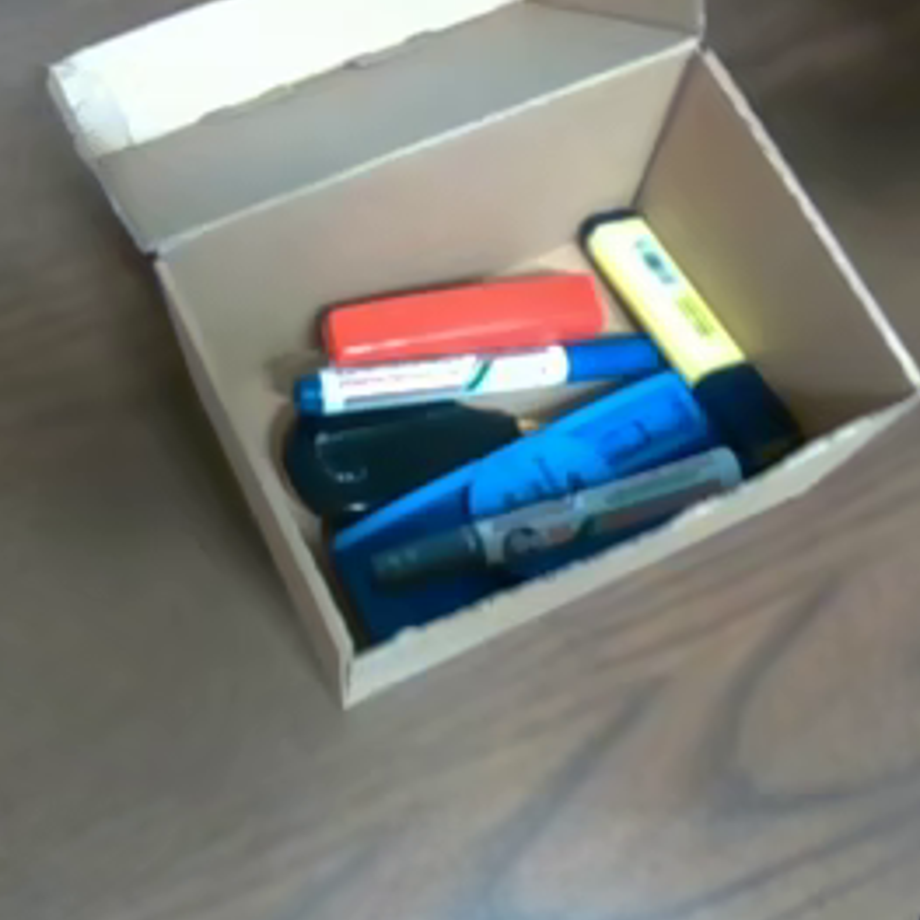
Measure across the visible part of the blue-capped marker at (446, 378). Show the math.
True size ≈ 13.8 cm
Opposite edges: (295, 395), (660, 354)
Apparent size = √((660 − 295)² + (395 − 354)²) = 367 px
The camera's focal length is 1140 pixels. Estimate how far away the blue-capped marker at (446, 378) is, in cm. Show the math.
Distance from the camera = focal length × true size / apparent size = 1140 × 13.8 / 367 = 42.9 cm
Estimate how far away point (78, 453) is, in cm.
42.2
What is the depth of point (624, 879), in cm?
38.5
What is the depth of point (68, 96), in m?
0.432
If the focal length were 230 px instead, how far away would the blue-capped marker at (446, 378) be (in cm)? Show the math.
Distance from the camera = focal length × true size / apparent size = 230 × 13.8 / 367 = 8.6 cm
